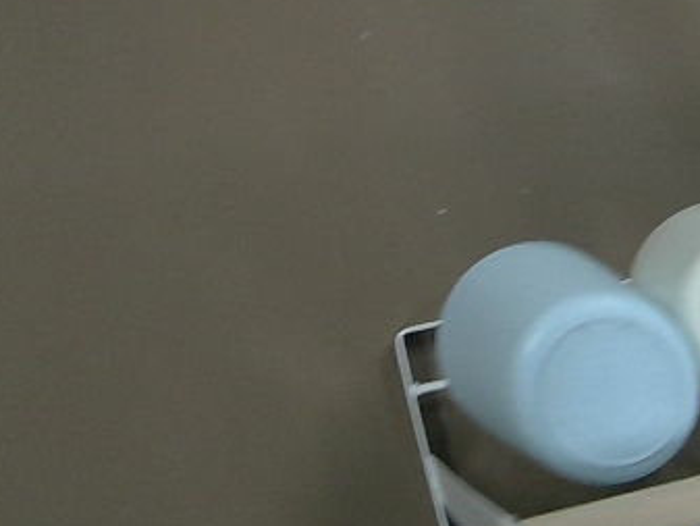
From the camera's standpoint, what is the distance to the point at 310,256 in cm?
42.8

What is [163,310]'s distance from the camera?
0.42 meters

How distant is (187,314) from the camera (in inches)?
16.70

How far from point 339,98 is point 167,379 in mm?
144

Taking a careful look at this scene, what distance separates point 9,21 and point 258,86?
113mm

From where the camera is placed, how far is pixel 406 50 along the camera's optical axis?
43.9 cm

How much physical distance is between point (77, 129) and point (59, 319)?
0.270 feet

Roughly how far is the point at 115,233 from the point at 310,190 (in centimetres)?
8.6

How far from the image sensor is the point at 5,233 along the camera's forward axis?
1.395ft

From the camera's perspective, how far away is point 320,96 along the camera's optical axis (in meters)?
0.44

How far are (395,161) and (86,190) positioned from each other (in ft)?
0.45

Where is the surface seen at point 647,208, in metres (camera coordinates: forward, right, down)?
(0.433, 0.136, -0.024)

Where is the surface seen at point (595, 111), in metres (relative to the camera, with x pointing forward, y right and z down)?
(0.438, 0.114, -0.070)

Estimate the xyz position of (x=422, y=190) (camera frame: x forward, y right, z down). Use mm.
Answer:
(432, 33, -33)

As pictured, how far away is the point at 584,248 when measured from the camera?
43.2 cm

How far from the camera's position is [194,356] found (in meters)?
0.42

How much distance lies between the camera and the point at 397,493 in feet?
1.38

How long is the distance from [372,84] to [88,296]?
6.10 inches
